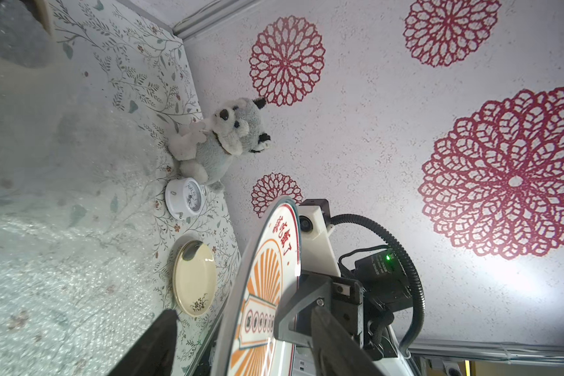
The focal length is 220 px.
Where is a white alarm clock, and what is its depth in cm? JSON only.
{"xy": [183, 191], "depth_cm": 46.2}
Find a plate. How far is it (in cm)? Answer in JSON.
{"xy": [194, 267], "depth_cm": 51.5}
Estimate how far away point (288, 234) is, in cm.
17.6
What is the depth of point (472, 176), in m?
0.548
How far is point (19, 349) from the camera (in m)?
0.226
